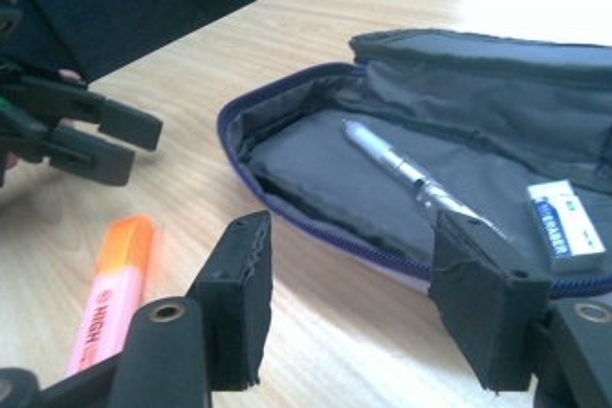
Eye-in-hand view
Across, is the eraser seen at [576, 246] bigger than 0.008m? yes
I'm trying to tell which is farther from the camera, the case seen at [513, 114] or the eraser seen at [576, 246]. case
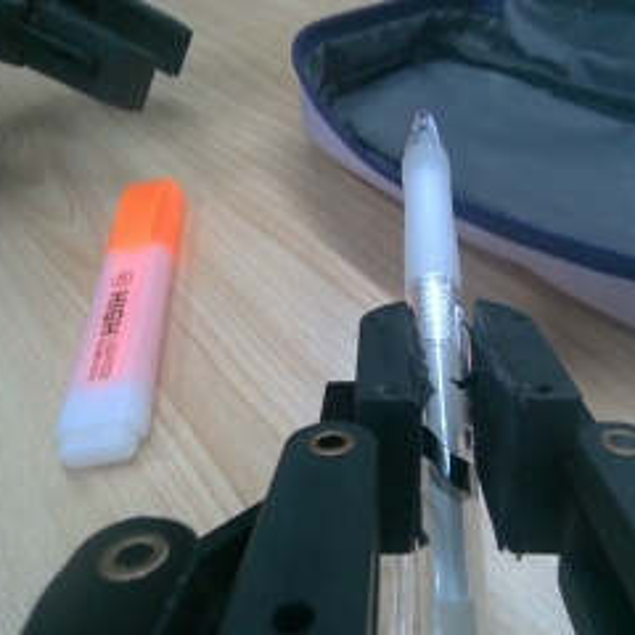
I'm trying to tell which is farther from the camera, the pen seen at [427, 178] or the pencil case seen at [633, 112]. pencil case
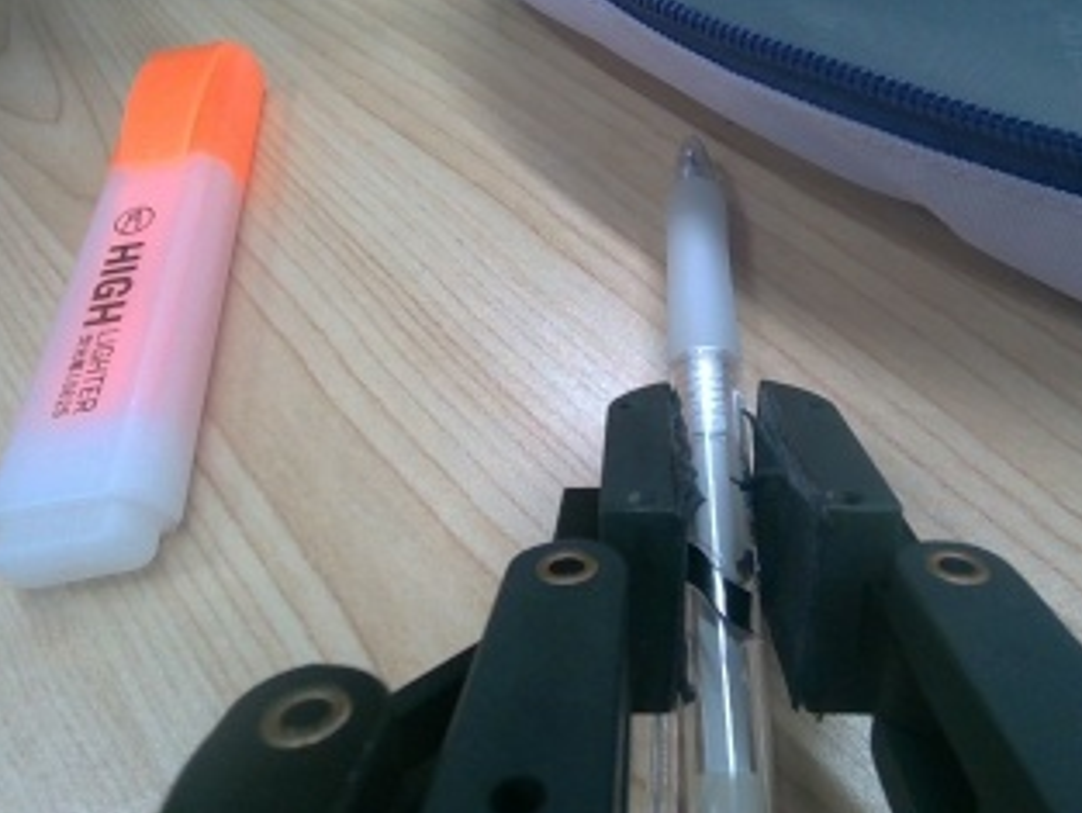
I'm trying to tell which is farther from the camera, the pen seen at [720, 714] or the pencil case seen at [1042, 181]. pencil case
